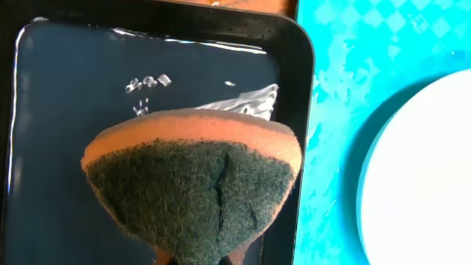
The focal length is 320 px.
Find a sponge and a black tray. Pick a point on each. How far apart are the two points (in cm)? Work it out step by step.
Sponge: at (192, 169), depth ≈ 6.8 cm
Black tray: at (16, 1), depth ≈ 17.3 cm
Offset across the image ≈ 13.2 cm
Depth offset = 17.3 − 6.8 = 10.5 cm
Total distance = √(offset across the image² + depth offset²) = √(13.2² + 10.5²) = 16.9 cm
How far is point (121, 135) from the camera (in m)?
0.072
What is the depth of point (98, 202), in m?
0.207
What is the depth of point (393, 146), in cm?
22.4
